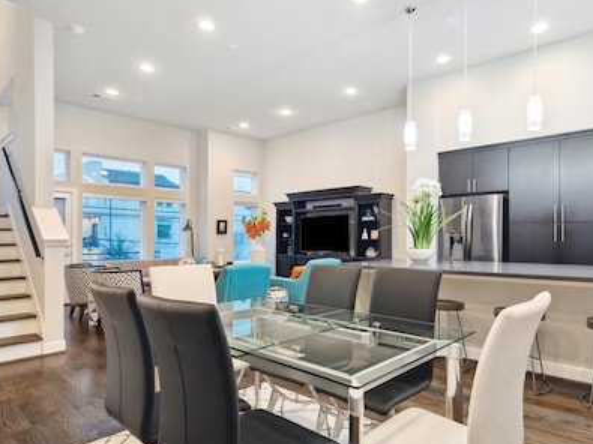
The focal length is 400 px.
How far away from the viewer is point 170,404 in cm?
133

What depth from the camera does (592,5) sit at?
154 inches

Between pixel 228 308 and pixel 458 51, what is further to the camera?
pixel 458 51

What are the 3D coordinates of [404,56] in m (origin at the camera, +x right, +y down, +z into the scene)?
(1.43, -2.16, 5.18)

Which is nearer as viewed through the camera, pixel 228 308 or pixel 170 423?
pixel 170 423

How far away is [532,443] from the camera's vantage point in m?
2.20

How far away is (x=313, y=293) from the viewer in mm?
2964

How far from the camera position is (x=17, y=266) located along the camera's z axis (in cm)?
500

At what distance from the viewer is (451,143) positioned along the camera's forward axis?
556cm

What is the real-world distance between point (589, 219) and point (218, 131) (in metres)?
6.92

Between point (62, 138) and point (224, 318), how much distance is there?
6.22m

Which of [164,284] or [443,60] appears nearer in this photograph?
[164,284]

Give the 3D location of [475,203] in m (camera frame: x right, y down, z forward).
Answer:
(2.38, -0.25, 5.14)

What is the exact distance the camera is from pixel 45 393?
3.15m

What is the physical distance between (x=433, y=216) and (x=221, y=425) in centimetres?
283

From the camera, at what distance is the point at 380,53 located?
5.13 m

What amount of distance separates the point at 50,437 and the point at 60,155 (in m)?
5.85

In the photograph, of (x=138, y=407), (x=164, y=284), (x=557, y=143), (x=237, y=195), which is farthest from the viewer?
(x=237, y=195)

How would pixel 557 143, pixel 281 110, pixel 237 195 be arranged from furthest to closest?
1. pixel 237 195
2. pixel 281 110
3. pixel 557 143

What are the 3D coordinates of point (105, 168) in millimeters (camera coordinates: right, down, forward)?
(-3515, -983, 7726)

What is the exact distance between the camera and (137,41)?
4.98m

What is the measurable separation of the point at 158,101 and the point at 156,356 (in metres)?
6.50

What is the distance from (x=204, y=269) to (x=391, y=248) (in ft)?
15.9
